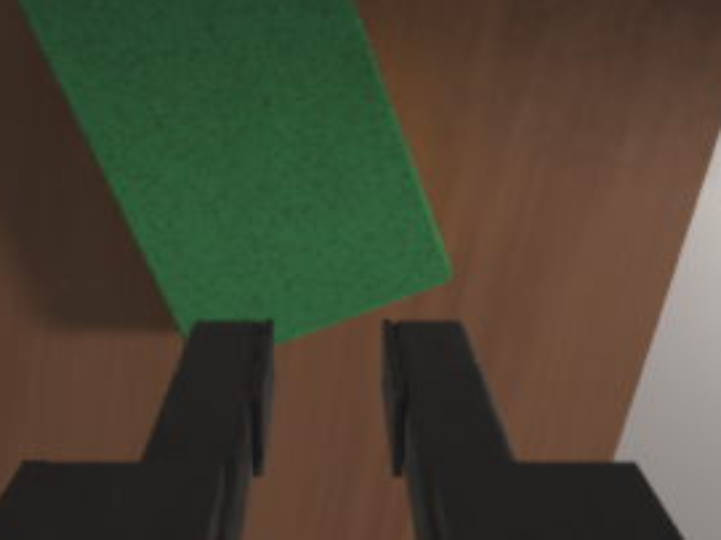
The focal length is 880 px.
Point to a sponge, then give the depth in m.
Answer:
(235, 102), 0.211 m

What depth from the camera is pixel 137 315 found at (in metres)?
0.254

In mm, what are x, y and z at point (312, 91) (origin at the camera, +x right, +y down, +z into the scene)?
(-12, -43, 211)

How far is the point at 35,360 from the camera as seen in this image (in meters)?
0.257

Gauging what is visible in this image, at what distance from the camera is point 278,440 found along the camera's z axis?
10.68 inches

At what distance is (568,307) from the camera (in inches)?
10.32

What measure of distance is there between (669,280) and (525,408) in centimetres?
5.7

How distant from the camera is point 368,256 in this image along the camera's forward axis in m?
0.226

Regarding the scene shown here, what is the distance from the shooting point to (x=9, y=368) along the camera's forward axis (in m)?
0.258

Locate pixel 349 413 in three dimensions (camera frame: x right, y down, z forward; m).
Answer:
(-0.004, 0.044, 0.270)

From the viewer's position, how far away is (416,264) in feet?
0.747

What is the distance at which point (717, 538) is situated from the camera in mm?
295
